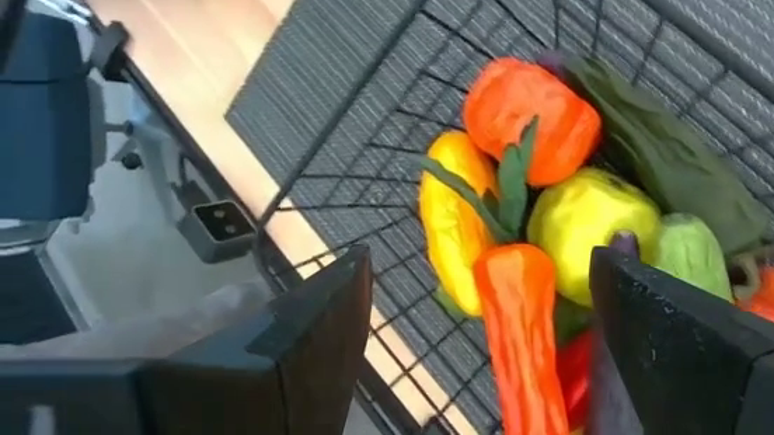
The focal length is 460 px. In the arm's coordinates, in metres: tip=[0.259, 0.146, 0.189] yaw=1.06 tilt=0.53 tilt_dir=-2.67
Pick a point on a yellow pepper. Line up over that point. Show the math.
Yellow pepper: at (593, 205)
Where the gripper would land: (582, 202)
Gap right in the picture ~ 0.006 m
Gap up in the picture ~ -0.001 m
Picture right, in the arm's axes = (cos(yaw), sin(yaw)) = (cos(1.06), sin(1.06)) = (0.489, 0.872)
Picture up, in the arm's axes = (-sin(yaw), cos(yaw)) = (-0.872, 0.489)
Move = gap right * picture right + gap up * picture up = 0.006 * (0.489, 0.872) + (-0.001) * (-0.872, 0.489) = (0.004, 0.005) m
Target = tip + move = (0.259, 0.146) + (0.004, 0.005) = (0.263, 0.151) m
Distance to move = sqrt(0.004**2 + 0.005**2) = 0.006 m
Lined up already (within 0.02 m)? 0.006 < 0.02, so yes
